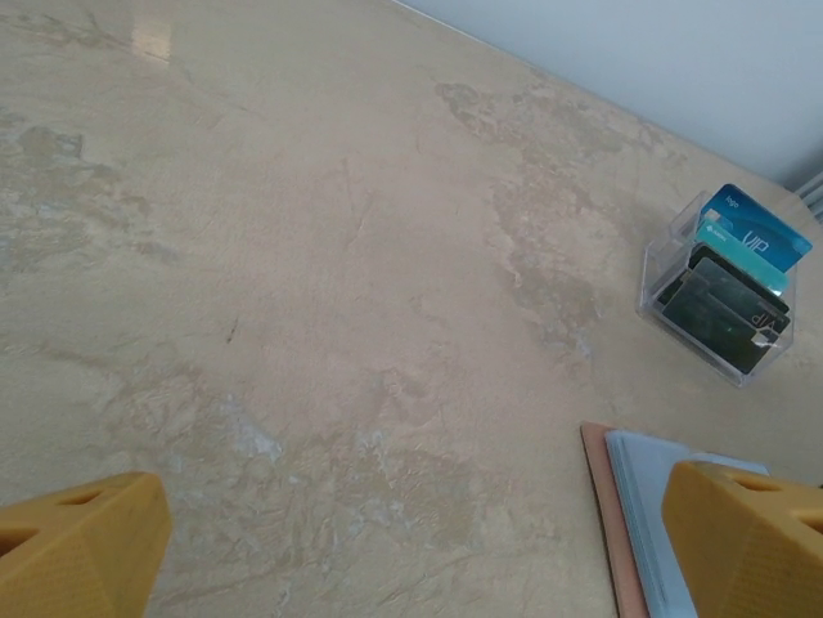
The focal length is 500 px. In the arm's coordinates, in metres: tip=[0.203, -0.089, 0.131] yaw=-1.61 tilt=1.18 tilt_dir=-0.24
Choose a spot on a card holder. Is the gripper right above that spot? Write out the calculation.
Card holder: pixel (718, 309)
Where the gripper would land: (262, 591)
Offset right in the picture ≈ 0.299 m
Offset up in the picture ≈ 0.204 m
Picture right, in the arm's axes = (cos(yaw), sin(yaw)) = (cos(-1.61), sin(-1.61)) = (-0.039, -0.999)
Picture up, in the arm's axes = (-sin(yaw), cos(yaw)) = (0.999, -0.039)
Move = offset right * picture right + offset up * picture up = 0.299 * (-0.039, -0.999) + 0.204 * (0.999, -0.039) = (0.192, -0.307) m
Target = tip + move = (0.203, -0.089) + (0.192, -0.307) = (0.395, -0.396) m
Distance to move = sqrt(0.192^2 + (-0.307)^2) = 0.362 m
Lined up (within 0.02 m)? 0.362 >= 0.02, so no
